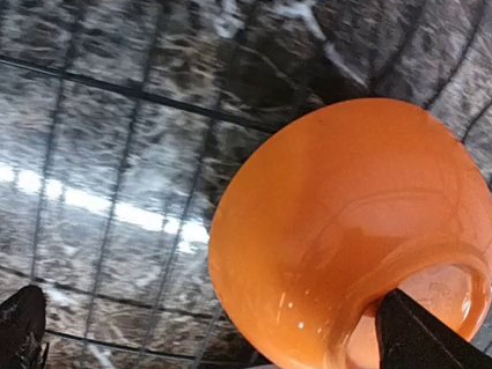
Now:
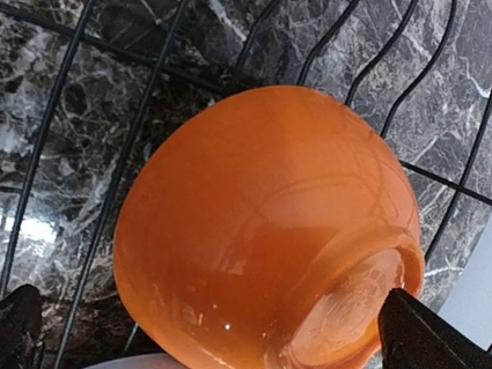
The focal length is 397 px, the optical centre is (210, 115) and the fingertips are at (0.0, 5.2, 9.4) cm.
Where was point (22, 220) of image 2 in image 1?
[168, 245]
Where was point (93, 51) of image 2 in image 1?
[225, 106]
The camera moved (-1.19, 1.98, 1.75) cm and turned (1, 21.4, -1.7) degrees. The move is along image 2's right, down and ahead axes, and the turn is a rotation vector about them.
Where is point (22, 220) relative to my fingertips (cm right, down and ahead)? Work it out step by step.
Same point in image 1: (168, 245)
Lens distortion: too large to triangulate
Depth by eye ≈ 13.0 cm
Right of the camera ≈ -6.8 cm
Down from the camera ≈ 3.8 cm
Offset = (right, down, depth) − fingertips = (-6.8, 3.8, 13.0) − (0.0, 5.2, 9.4) = (-6.8, -1.4, 3.6) cm
Would closing now pinch that exact spot? no
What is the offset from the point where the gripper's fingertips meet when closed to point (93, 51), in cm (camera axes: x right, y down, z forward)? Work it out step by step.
Same point in image 1: (225, 106)
Lens distortion: small
With the camera's turn undone = (225, 106) rotated by (-1, -21.4, 1.7) degrees = (72, 111)
Disparity in y = 111 − 51 = 60 px
Pixels from centre = 111 − 115 = -4 px
Depth = (focal length × move down − pixels from centre × move ahead) / disparity = (397 × 1.98 − (-4) × 1.75) / 60 = (786.06 − (-7)) / 60 = 793.06 / 60 = 13.2 cm
Right of the camera = (x − centre x) × depth / focal length = (93 − 210) × 13.2 / 397 = -3.9 cm
Down from the camera = (y − centre y) × depth / focal length = (51 − 115) × 13.2 / 397 = -2.1 cm
Offset = (right, down, depth) − fingertips = (-3.9, -2.1, 13.2) − (0.0, 5.2, 9.4) = (-3.9, -7.3, 3.8) cm
Would closing now pinch that exact spot? no
